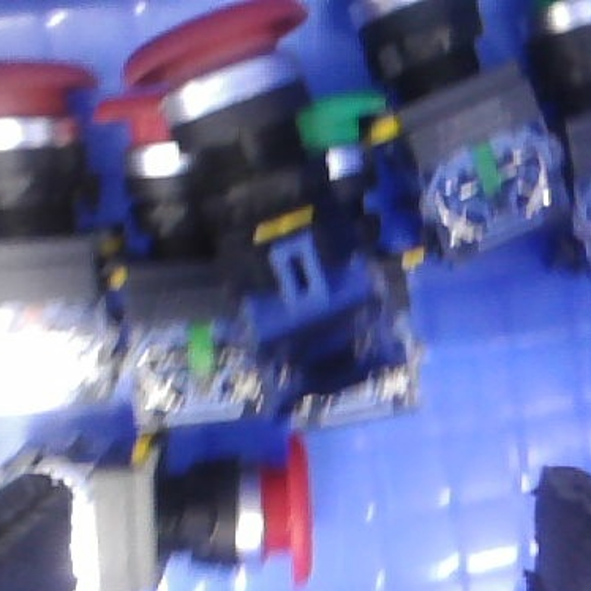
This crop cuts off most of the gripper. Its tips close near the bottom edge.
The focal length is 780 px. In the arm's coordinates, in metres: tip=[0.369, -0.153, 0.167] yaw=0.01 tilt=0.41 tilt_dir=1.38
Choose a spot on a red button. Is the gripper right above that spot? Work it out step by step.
Red button: pixel (225, 512)
Spot straight below the gripper: (260, 498)
Error right in the image ≈ -0.008 m
Error up in the image ≈ -0.004 m
Image right, in the arm's axes = (cos(yaw), sin(yaw)) = (cos(0.01), sin(0.01)) = (1.000, 0.010)
Image up, in the arm's axes = (-sin(yaw), cos(yaw)) = (-0.010, 1.000)
Move = error right × image right + error up × image up = -0.008 × (1.000, 0.010) + (-0.004) × (-0.010, 1.000) = (-0.008, -0.004) m
New position = tip + move = (0.369, -0.153) + (-0.008, -0.004) = (0.361, -0.157) m
Length of the move = √((-0.008)² + (-0.004)²) = 0.009 m
Lined up (within 0.02 m)? 0.009 < 0.02, so yes
